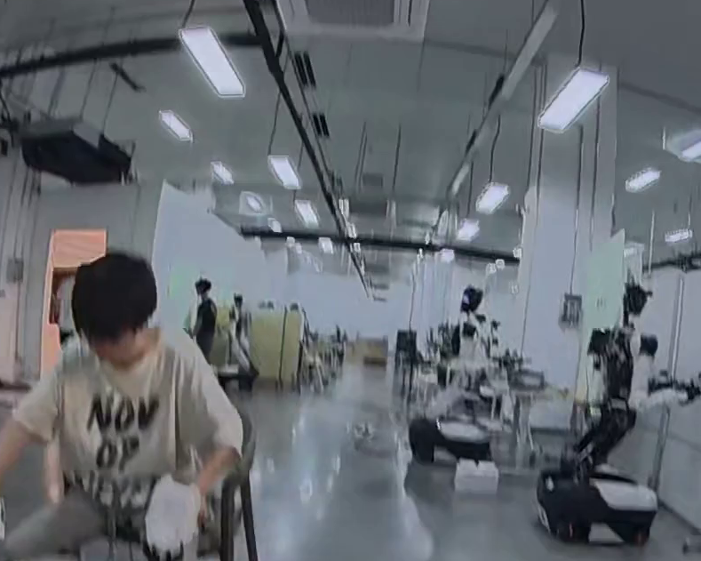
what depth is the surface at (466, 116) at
The z-distance from the camera to the surface at (466, 116) is 733.6 cm.
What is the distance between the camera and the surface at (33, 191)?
The surface at (33, 191) sits 700.9 cm from the camera.
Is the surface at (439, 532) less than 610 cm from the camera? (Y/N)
Y.
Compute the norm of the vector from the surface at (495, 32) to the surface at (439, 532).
The direct distance between the surface at (495, 32) and the surface at (439, 532) works out to 578.2 cm.
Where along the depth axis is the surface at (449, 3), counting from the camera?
The depth of the surface at (449, 3) is 552.0 cm.
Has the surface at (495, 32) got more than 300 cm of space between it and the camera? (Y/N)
Y.
